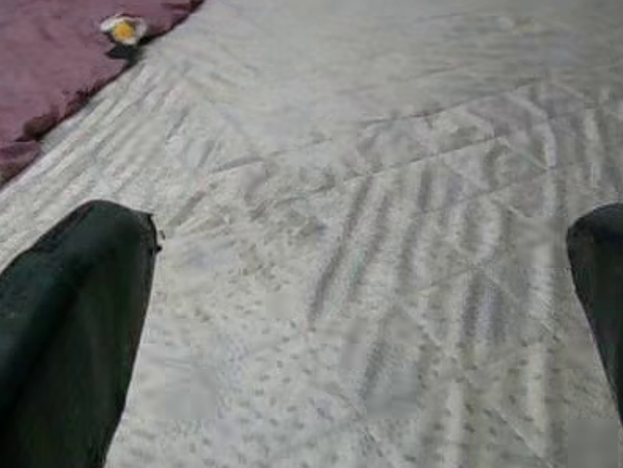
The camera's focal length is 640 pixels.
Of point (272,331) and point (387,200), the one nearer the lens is point (272,331).
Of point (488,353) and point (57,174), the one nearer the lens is point (488,353).
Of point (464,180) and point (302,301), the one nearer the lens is point (302,301).
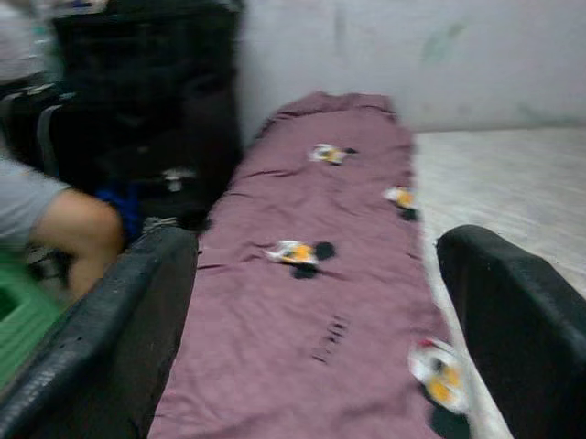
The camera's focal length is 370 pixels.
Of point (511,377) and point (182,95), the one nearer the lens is point (511,377).
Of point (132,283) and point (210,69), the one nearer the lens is point (132,283).
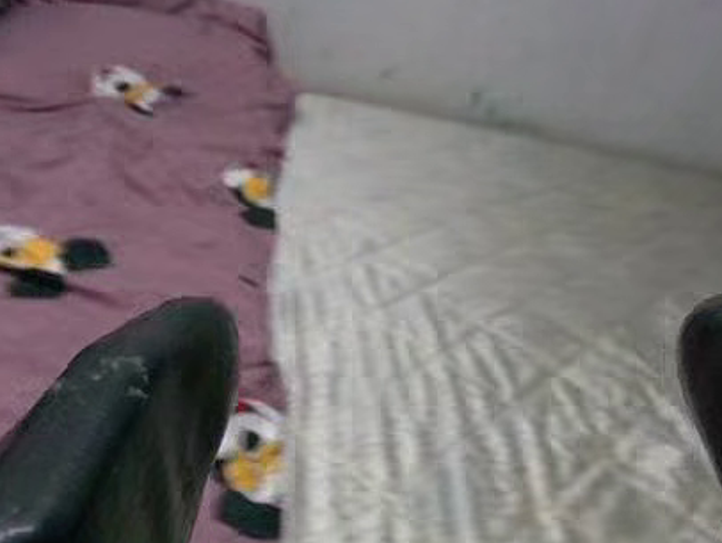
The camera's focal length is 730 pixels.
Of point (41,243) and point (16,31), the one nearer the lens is point (41,243).
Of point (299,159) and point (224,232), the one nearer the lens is point (224,232).
